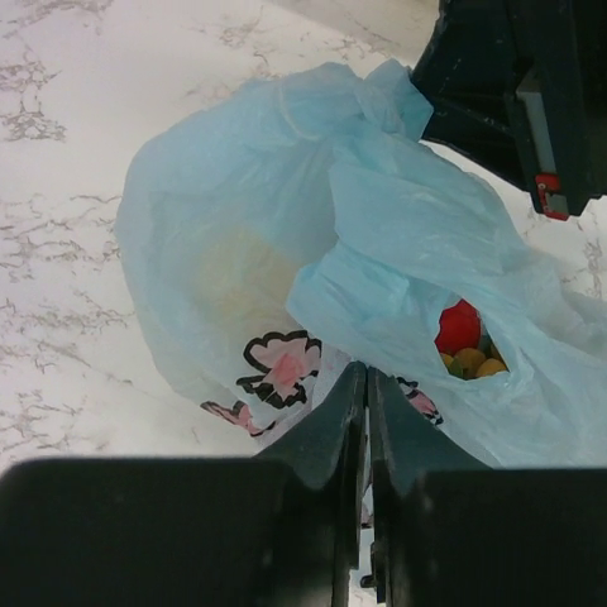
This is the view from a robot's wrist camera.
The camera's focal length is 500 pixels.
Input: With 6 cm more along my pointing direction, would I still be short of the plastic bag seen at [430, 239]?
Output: no
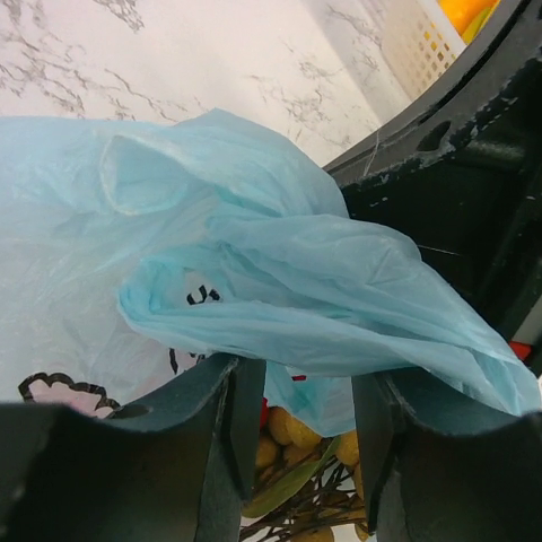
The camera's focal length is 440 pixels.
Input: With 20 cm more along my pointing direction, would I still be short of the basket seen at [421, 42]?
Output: yes
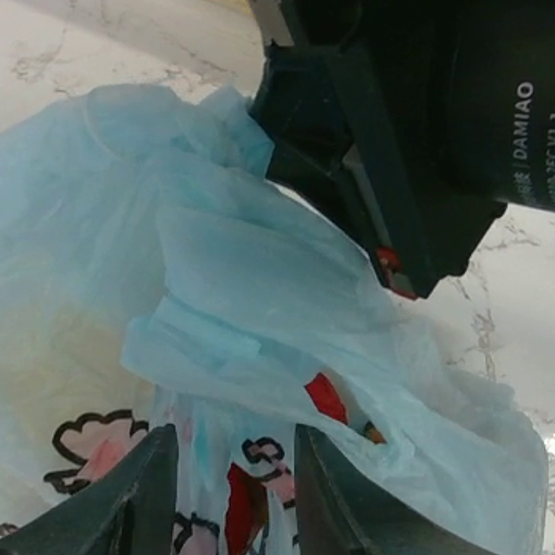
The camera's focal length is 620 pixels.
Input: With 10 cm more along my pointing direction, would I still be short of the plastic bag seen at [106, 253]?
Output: no
